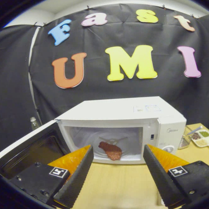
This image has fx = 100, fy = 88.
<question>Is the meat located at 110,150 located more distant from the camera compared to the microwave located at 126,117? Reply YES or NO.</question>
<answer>YES</answer>
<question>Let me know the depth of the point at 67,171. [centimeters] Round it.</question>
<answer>approximately 7 centimeters</answer>
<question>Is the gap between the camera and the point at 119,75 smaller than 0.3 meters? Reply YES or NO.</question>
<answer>NO</answer>
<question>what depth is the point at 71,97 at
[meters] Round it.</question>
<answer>approximately 0.78 meters</answer>
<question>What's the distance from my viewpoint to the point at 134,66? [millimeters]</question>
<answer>approximately 651 millimeters</answer>
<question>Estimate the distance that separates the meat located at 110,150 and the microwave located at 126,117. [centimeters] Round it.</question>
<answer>approximately 22 centimeters</answer>
